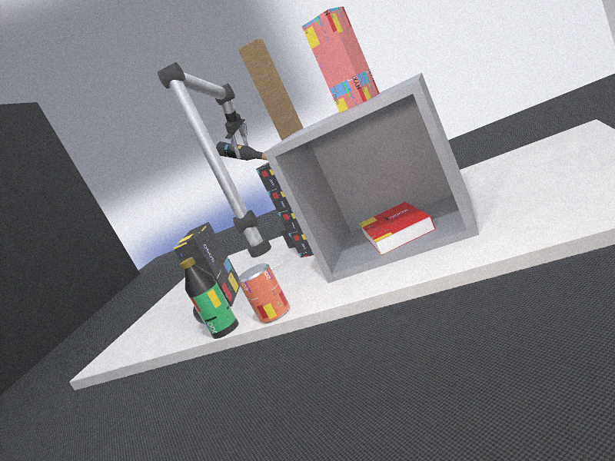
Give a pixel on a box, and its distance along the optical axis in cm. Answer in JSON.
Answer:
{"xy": [210, 258], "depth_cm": 117.9}

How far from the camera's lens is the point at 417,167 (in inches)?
45.06

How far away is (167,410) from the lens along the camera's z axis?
7.386ft

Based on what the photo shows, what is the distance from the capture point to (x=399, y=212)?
109.8 centimetres

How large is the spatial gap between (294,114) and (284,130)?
0.353 feet

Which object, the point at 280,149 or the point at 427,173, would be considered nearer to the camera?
the point at 280,149

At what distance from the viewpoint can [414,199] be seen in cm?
117.6

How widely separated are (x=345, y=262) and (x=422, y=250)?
0.18m

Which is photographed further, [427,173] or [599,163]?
[427,173]

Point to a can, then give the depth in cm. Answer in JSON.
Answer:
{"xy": [264, 293], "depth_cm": 94.8}

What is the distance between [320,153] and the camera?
3.915 feet

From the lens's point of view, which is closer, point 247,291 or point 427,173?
point 247,291

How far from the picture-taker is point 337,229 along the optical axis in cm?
115.3

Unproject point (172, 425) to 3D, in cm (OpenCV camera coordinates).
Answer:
(-61.5, 88.8, 209.7)

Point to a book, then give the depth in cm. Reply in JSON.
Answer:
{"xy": [397, 227], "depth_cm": 100.2}

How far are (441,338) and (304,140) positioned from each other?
116.9cm

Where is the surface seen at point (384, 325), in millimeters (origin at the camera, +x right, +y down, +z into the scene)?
(347, 426, 2065)

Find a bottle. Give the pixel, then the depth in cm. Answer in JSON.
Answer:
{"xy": [208, 300], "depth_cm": 99.6}

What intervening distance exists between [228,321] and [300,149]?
17.26 inches

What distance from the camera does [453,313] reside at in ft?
6.24

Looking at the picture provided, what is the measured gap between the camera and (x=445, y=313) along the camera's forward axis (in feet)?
6.34
